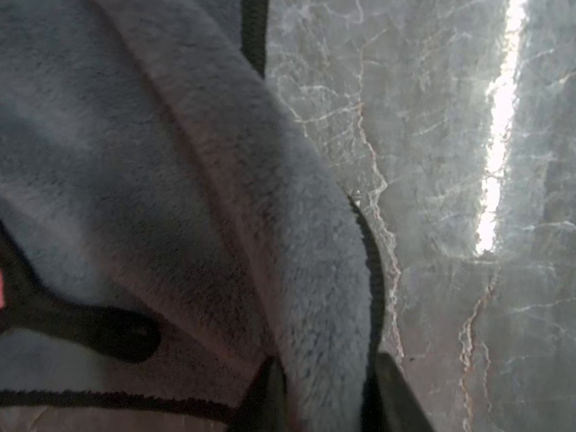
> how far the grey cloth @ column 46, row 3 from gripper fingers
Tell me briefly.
The grey cloth @ column 46, row 3 lies roughly 5.3 inches from the fingertips.
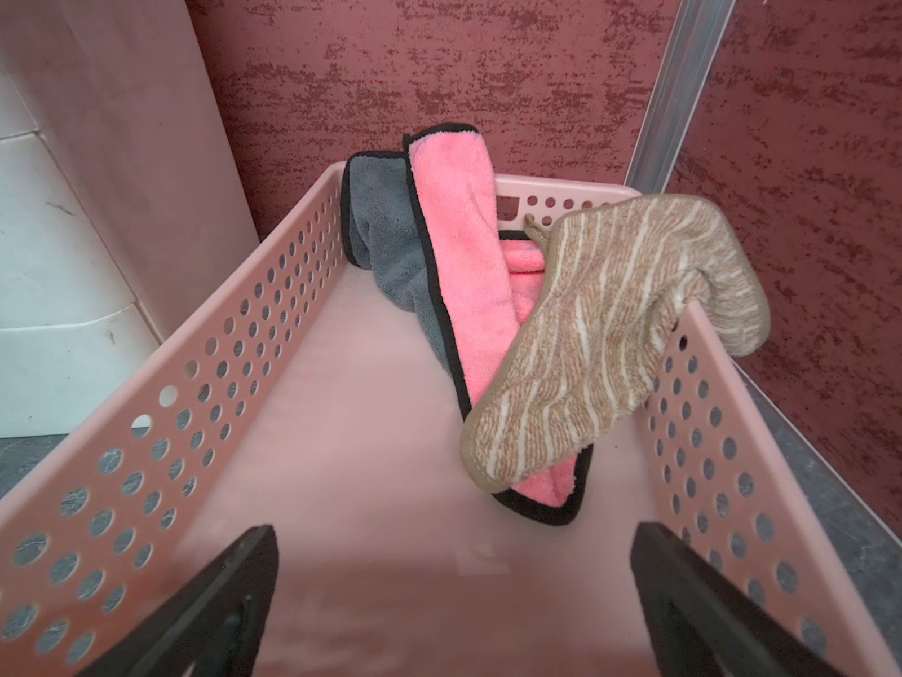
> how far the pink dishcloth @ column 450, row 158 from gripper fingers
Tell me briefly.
The pink dishcloth @ column 450, row 158 lies roughly 10.7 inches from the fingertips.
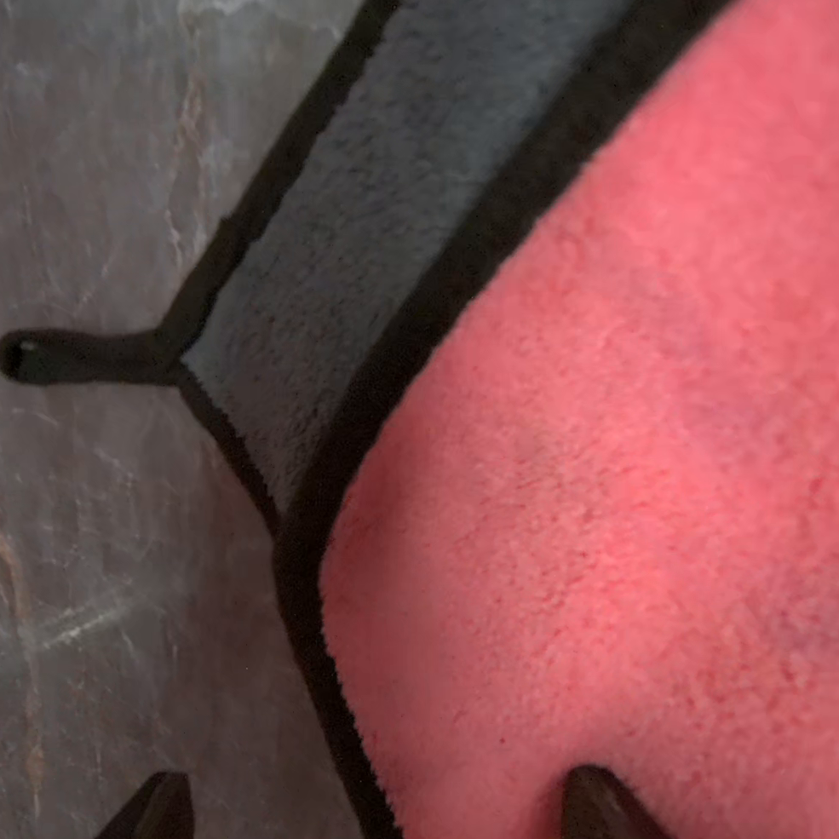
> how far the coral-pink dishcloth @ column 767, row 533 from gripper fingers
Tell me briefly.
The coral-pink dishcloth @ column 767, row 533 lies roughly 2.7 inches from the fingertips.
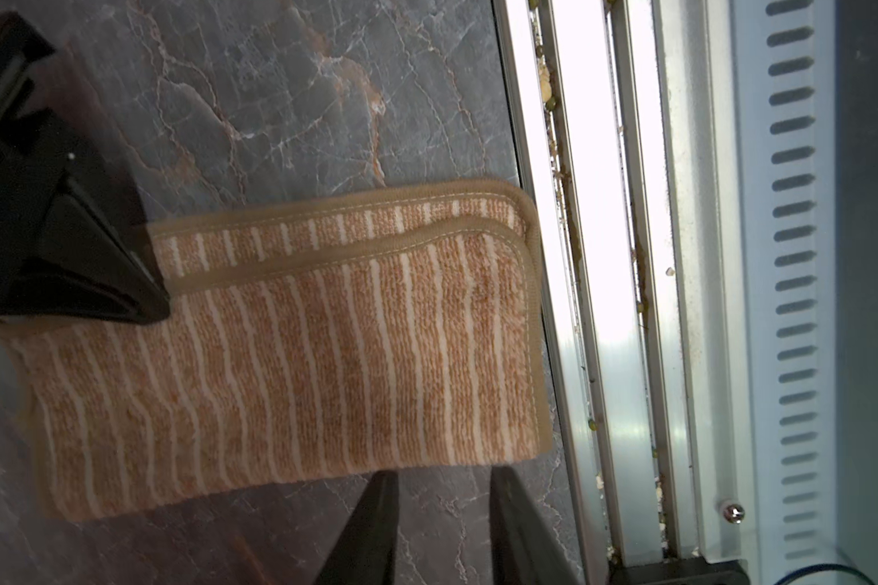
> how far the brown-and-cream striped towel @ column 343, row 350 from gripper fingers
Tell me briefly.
The brown-and-cream striped towel @ column 343, row 350 lies roughly 4.2 inches from the fingertips.
